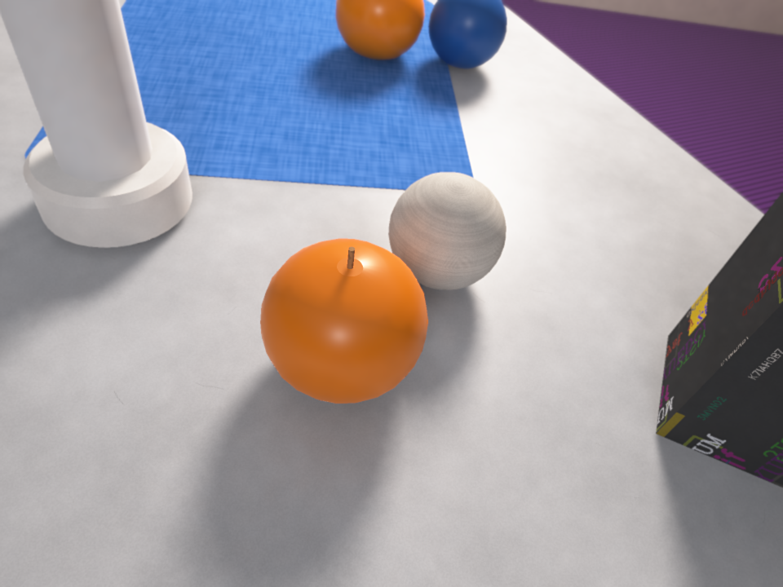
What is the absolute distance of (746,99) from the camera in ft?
7.201

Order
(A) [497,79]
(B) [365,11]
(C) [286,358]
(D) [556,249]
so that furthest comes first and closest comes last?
(A) [497,79], (B) [365,11], (D) [556,249], (C) [286,358]

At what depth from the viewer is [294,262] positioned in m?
0.235

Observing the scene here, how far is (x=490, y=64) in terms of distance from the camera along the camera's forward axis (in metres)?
0.516

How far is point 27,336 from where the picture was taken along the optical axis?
0.878 ft

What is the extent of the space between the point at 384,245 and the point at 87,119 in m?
0.166

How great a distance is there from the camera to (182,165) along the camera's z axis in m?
0.315

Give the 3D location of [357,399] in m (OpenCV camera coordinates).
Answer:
(-0.014, 0.044, 0.237)

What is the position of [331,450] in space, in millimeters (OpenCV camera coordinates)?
(-26, 69, 248)

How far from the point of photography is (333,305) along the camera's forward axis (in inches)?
8.60

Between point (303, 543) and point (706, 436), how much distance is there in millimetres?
186

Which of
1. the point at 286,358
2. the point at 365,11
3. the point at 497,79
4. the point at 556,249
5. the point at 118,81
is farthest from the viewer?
the point at 497,79

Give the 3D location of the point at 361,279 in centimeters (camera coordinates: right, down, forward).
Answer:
(-1.2, -0.6, 22.5)

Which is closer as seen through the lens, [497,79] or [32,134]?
[32,134]

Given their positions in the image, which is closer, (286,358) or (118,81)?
(286,358)

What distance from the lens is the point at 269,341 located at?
23.3 centimetres

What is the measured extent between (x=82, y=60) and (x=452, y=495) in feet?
0.815

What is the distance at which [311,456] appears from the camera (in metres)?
0.245

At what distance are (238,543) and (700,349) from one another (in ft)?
0.714

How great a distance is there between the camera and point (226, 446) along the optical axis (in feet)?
0.798

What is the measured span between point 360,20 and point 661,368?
0.340 meters

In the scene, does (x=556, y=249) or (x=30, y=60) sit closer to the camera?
(x=30, y=60)

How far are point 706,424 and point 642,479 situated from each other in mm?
38
